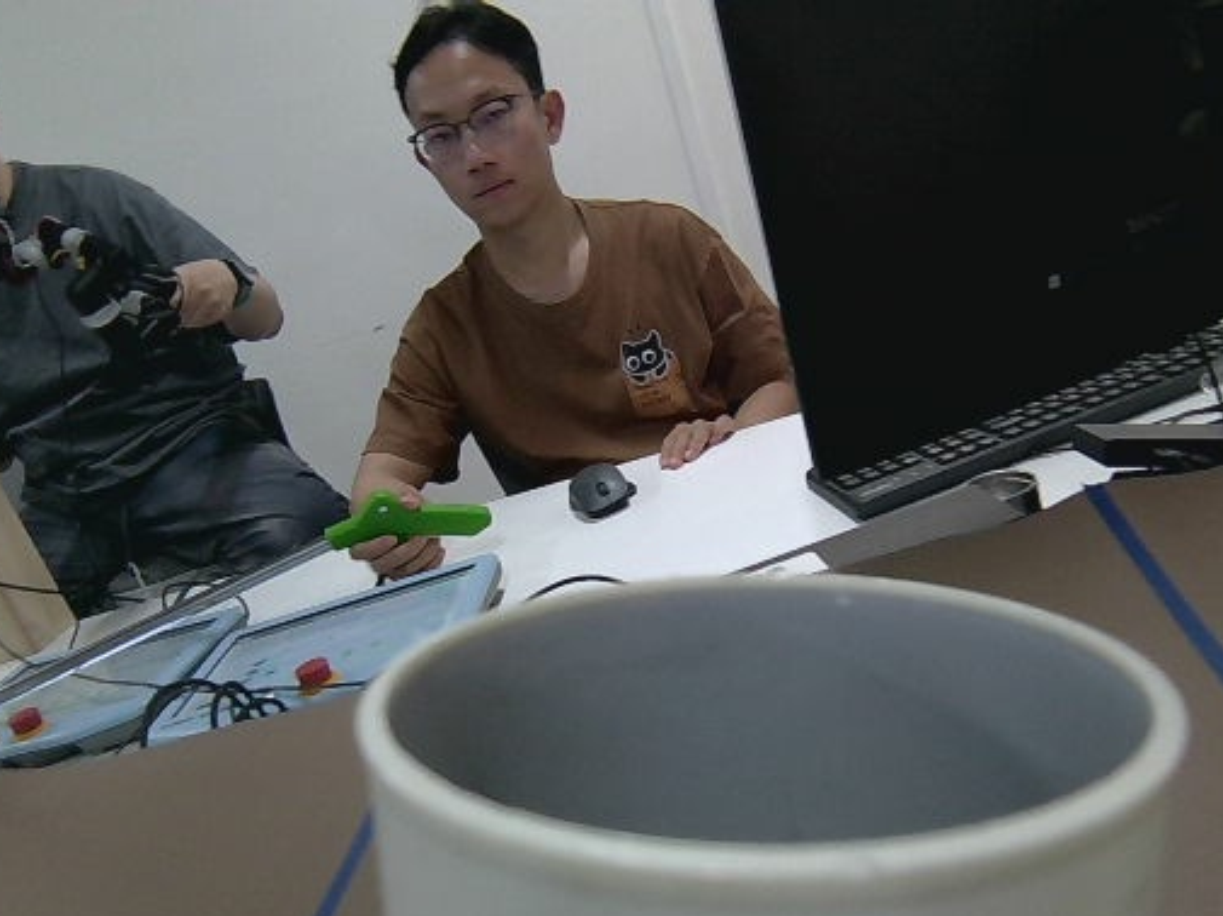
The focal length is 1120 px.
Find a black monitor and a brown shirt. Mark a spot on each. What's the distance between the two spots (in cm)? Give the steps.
Black monitor: pixel (1018, 195), depth ≈ 71.2 cm
Brown shirt: pixel (669, 333), depth ≈ 129.7 cm
Gap in the image plane ≈ 22.2 cm
Depth gap = 129.7 − 71.2 = 58.5 cm
Total distance = √(gap in the image plane² + depth gap²) = √(22.2² + 58.5²) = 62.6 cm
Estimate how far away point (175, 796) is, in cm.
68.1
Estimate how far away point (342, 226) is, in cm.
243.6
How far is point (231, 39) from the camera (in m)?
2.271
